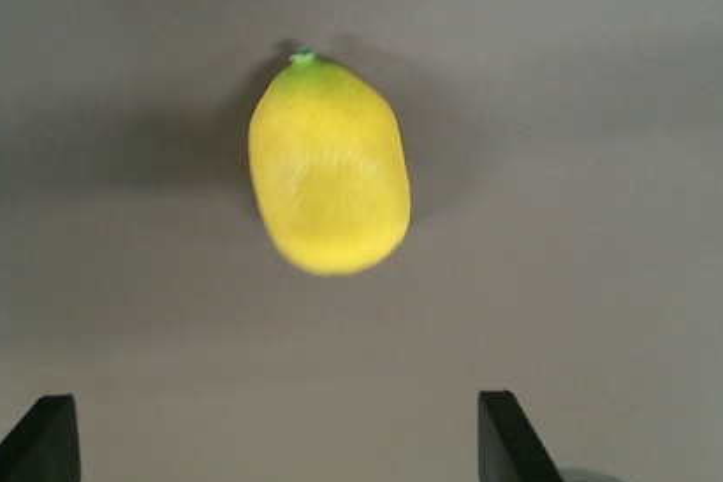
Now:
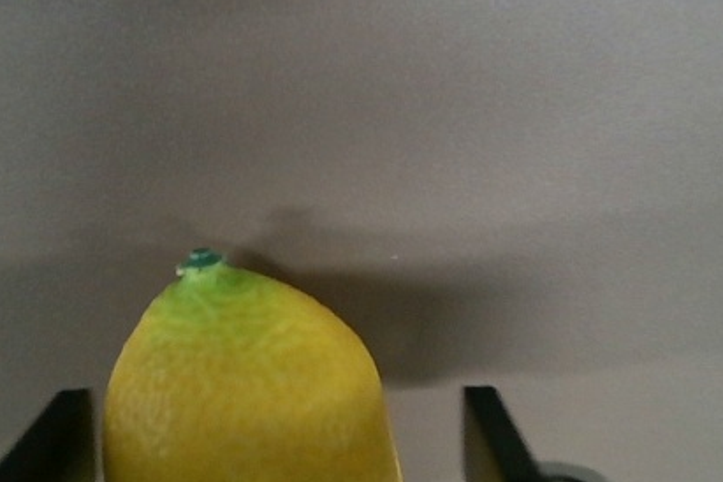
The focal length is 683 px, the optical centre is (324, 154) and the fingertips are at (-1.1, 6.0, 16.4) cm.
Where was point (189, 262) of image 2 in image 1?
[296, 52]
